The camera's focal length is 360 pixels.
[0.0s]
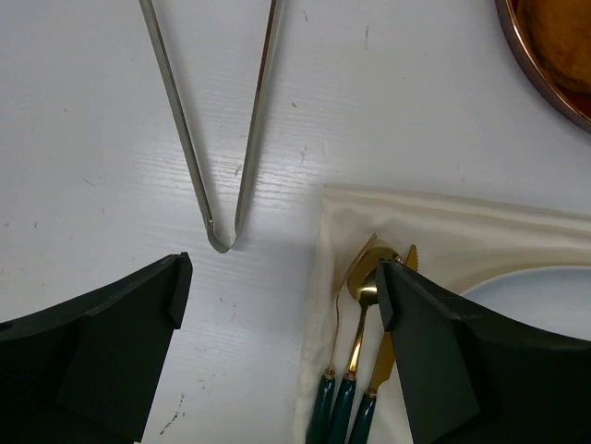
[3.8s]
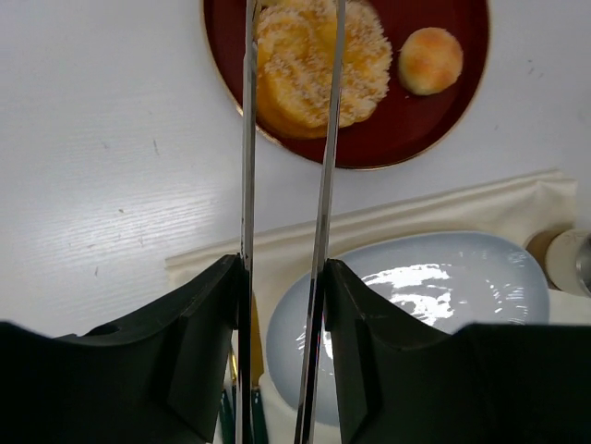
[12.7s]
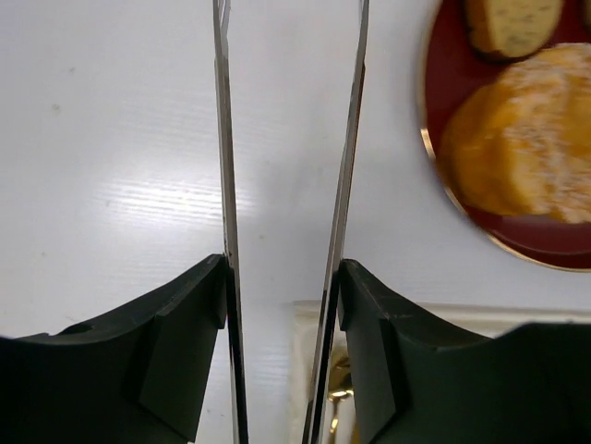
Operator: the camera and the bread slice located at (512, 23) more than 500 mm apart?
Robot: no
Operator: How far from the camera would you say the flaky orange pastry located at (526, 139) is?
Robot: 228 mm
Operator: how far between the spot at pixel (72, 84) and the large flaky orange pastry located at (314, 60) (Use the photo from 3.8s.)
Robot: 226 mm
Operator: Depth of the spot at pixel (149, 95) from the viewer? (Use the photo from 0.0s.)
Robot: 269 mm
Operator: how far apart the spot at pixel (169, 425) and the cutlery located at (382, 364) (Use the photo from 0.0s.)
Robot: 175 mm
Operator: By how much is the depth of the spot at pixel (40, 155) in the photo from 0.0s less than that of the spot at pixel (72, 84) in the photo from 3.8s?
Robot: 59 mm
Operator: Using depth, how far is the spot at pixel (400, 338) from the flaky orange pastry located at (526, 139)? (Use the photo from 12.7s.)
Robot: 217 mm
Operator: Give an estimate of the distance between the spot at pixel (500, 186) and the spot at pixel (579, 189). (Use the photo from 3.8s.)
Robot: 116 mm
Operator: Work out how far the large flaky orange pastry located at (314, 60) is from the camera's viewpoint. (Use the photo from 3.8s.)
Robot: 323 mm
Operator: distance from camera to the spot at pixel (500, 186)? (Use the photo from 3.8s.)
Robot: 414 mm
